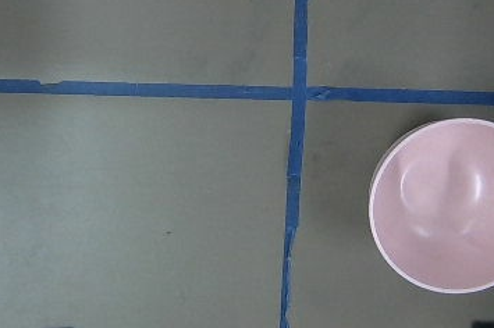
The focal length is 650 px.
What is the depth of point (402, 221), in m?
0.47
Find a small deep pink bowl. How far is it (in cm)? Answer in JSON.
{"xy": [461, 196], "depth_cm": 47.5}
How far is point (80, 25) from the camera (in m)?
0.46
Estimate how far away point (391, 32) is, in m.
0.46
